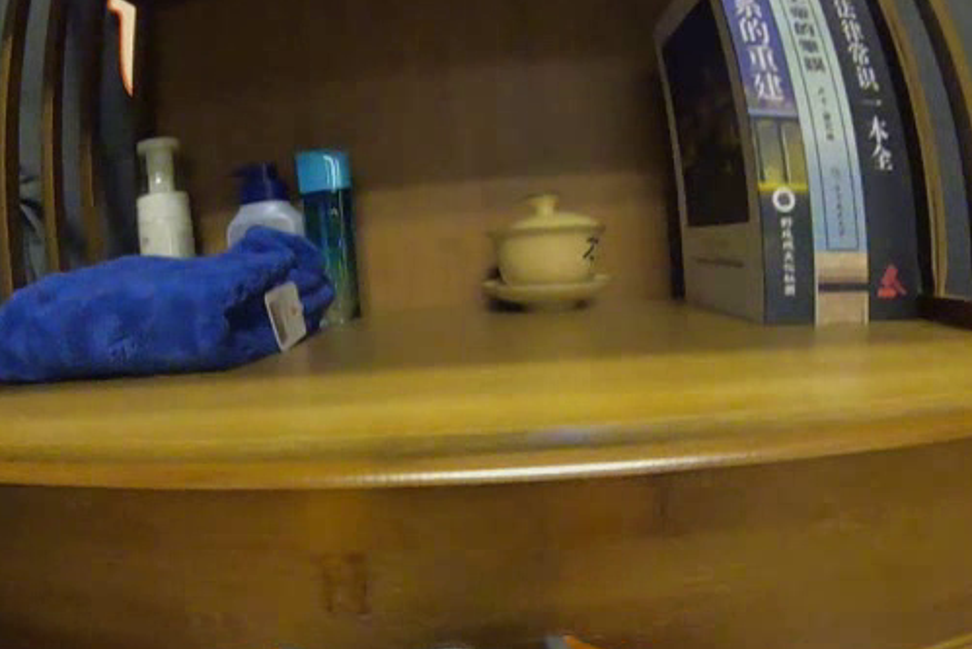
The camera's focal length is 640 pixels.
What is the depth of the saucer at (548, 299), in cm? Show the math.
Real size ≈ 7.6 cm
Opposite edges: (490, 294), (599, 290)
Size in the image = sqrt((599 - 490)^2 + (294 - 290)^2) = 109 px
Depth = focal length * real size / size in the image = 640 * 7.6 / 109 = 44.6 cm
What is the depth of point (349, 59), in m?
0.49
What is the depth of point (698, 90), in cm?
33.2
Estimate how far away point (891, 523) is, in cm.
14.8
